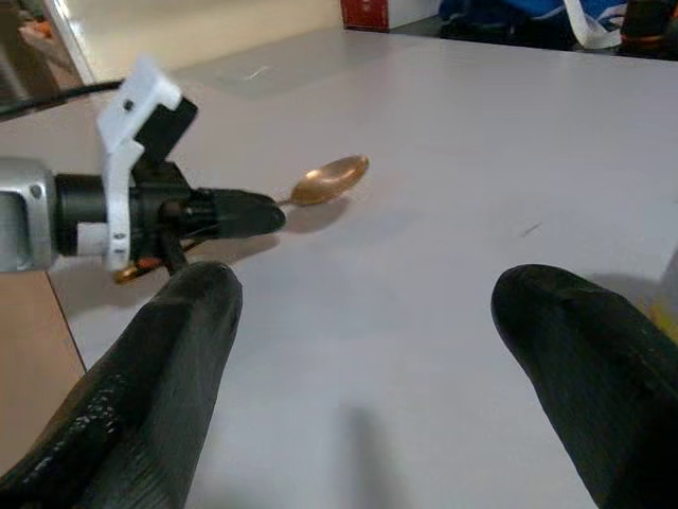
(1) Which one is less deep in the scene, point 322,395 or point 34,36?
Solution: Point 322,395.
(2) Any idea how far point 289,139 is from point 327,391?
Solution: About 0.324 m.
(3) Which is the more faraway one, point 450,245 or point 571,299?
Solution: Point 450,245.
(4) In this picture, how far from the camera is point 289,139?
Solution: About 0.468 m.
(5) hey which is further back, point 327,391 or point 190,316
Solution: Point 327,391.
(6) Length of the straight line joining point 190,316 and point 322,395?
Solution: About 0.149 m.
